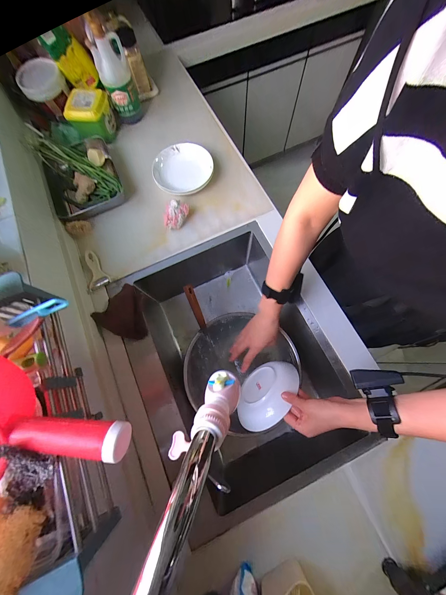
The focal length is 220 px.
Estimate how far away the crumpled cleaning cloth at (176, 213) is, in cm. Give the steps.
Endpoints: (176, 199), (176, 230)
Actual size ~ 8.5 cm
Size in pixels = 230 - 199 = 31 px
Distance = focal length * actual size / size in pixels = 220 * 8.5 / 31 = 60.3 cm
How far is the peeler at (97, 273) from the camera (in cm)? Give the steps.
Endpoints: (89, 250), (95, 291)
Actual size ~ 11.1 cm
Size in pixels = sqrt((95 - 89)**2 + (291 - 250)**2) = 41 px
Distance = focal length * actual size / size in pixels = 220 * 11.1 / 41 = 59.6 cm
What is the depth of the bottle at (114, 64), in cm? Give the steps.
Endpoints: (95, 18), (133, 123)
Actual size ~ 33.6 cm
Size in pixels = sqrt((133 - 95)**2 + (123 - 18)**2) = 112 px
Distance = focal length * actual size / size in pixels = 220 * 33.6 / 112 = 66.0 cm
